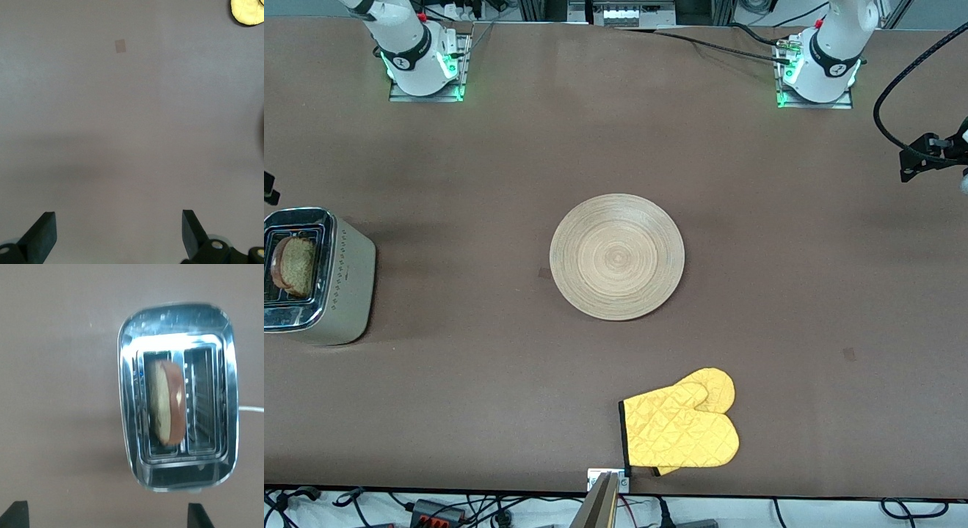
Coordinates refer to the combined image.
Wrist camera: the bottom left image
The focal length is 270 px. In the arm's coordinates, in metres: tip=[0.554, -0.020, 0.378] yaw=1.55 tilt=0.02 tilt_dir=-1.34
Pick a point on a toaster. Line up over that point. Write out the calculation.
Toaster: at (176, 323)
Where the gripper would land: (122, 436)
Offset right in the image ≈ 0.070 m
Offset up in the image ≈ 0.148 m
Image right, in the arm's axes = (cos(yaw), sin(yaw)) = (cos(1.55), sin(1.55)) = (0.021, 1.000)
Image up, in the arm's axes = (-sin(yaw), cos(yaw)) = (-1.000, 0.021)
Move = offset right * image right + offset up * image up = 0.070 * (0.021, 1.000) + 0.148 * (-1.000, 0.021) = (-0.147, 0.073) m
New position = tip + move = (0.554, -0.020) + (-0.147, 0.073) = (0.407, 0.053) m
Length of the move = sqrt((-0.147)^2 + 0.073^2) = 0.164 m
Lined up already (within 0.02 m)? 0.164 >= 0.02, so no
